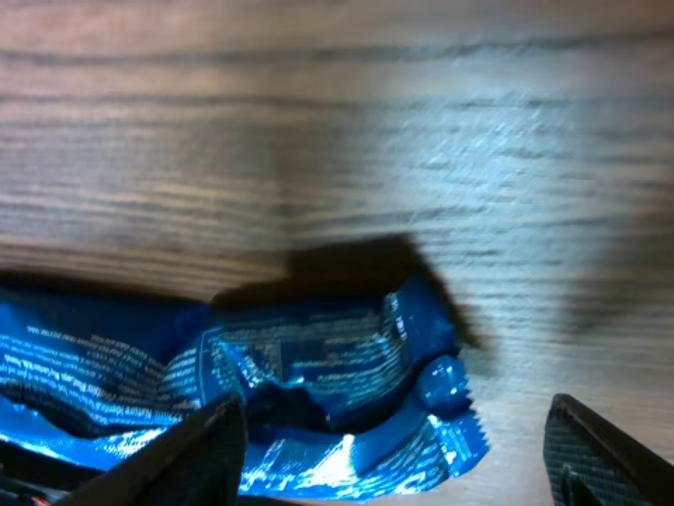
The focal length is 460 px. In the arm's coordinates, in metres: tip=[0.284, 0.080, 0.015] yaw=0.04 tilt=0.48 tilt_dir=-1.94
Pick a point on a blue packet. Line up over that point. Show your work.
Blue packet: at (80, 371)
Spot straight below the gripper: (396, 397)
Gap right in the image ≈ -0.083 m
Gap up in the image ≈ -0.015 m, ignoring height (the point only appears above the landing spot because of the viewpoint)
Image right, in the arm's axes = (cos(yaw), sin(yaw)) = (cos(0.04), sin(0.04)) = (0.999, 0.040)
Image up, in the arm's axes = (-sin(yaw), cos(yaw)) = (-0.040, 0.999)
Move = gap right · image right + gap up · image up = -0.083 · (0.999, 0.040) + (-0.015) · (-0.040, 0.999) = (-0.082, -0.018) m
New position = tip + move = (0.284, 0.080) + (-0.082, -0.018) = (0.202, 0.062) m
Length of the move = √((-0.082)² + (-0.018)²) = 0.084 m
Lined up before moving (within 0.02 m)? 0.084 ≥ 0.02, so no
